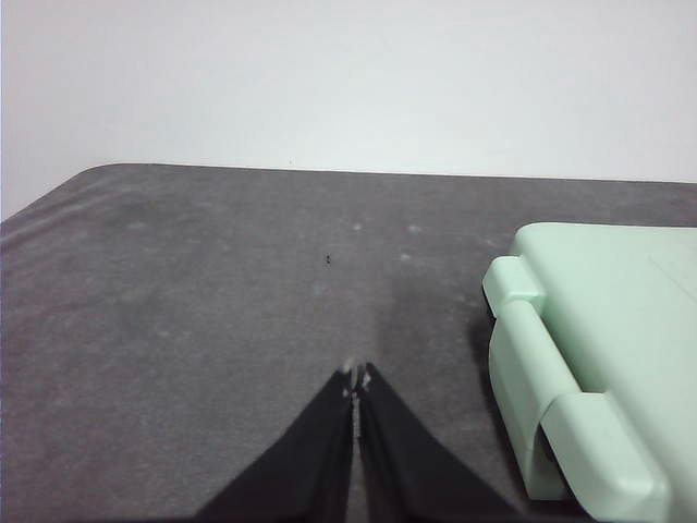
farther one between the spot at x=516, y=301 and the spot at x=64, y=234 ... the spot at x=64, y=234
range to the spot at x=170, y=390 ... 31.3 centimetres
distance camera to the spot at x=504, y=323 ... 27.9 centimetres
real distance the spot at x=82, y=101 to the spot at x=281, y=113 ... 26.4 centimetres
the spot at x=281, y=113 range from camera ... 67.4 centimetres
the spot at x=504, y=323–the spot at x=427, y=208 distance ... 33.6 centimetres
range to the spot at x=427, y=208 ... 60.1 centimetres
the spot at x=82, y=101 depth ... 66.2 centimetres
